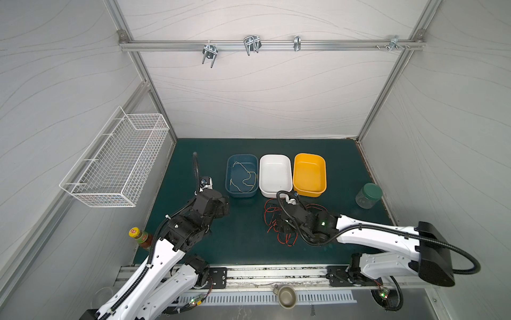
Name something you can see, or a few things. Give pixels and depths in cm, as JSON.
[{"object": "yellow cable", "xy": [249, 172], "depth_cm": 106.6}, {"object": "green lid glass jar", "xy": [365, 198], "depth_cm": 88.2}, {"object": "blue plastic bin", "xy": [241, 174], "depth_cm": 106.6}]
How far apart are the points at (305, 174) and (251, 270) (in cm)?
53.1
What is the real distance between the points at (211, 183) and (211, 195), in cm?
13.9
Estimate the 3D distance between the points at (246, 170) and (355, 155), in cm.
67.2
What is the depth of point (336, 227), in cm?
53.0
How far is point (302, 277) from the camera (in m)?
0.765
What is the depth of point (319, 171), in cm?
107.9
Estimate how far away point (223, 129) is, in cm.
119.5
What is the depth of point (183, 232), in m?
0.482
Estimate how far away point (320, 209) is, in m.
0.943
